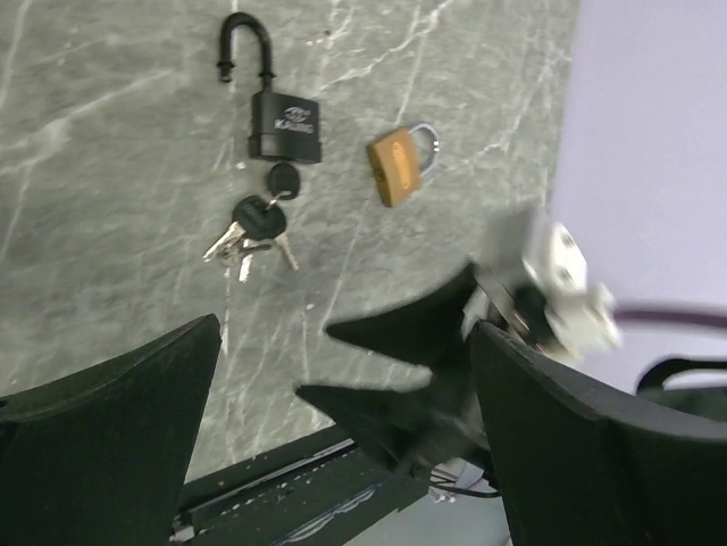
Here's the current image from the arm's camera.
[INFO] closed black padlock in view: Nope
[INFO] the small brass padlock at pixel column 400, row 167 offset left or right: Right 0.041 m
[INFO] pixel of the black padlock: column 284, row 123
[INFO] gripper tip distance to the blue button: No blue button visible
